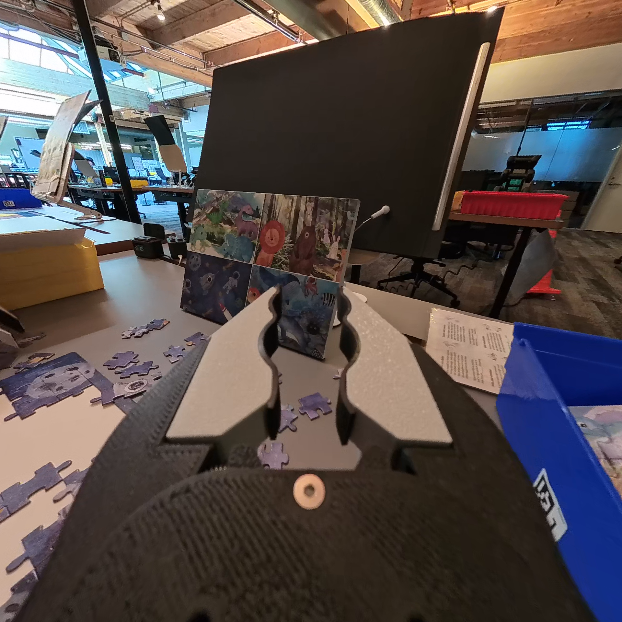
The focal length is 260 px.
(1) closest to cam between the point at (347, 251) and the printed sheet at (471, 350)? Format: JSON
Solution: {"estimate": "point at (347, 251)"}
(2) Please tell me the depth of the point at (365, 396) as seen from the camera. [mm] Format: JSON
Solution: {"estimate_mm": 73}
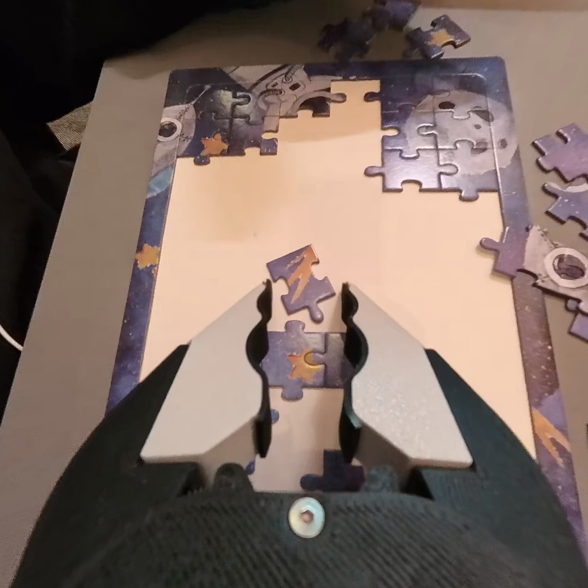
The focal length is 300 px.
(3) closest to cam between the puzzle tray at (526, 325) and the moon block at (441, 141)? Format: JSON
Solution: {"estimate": "puzzle tray"}
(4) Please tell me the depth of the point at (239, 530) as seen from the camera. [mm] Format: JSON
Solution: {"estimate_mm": 46}
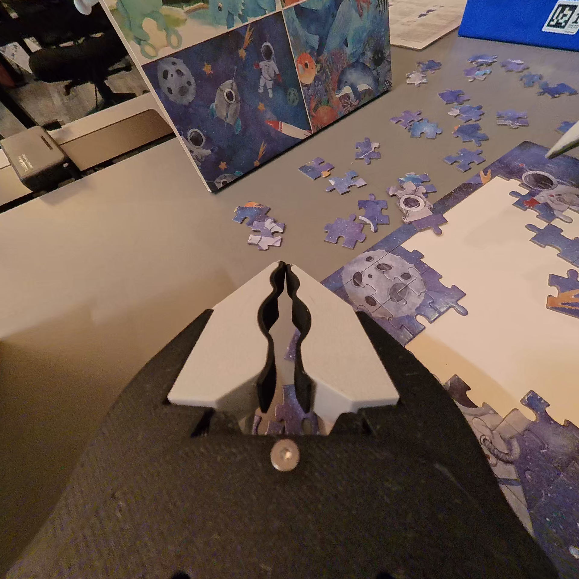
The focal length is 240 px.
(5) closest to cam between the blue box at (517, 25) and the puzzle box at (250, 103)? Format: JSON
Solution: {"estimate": "puzzle box"}
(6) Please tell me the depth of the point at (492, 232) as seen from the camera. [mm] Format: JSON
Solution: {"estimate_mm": 208}
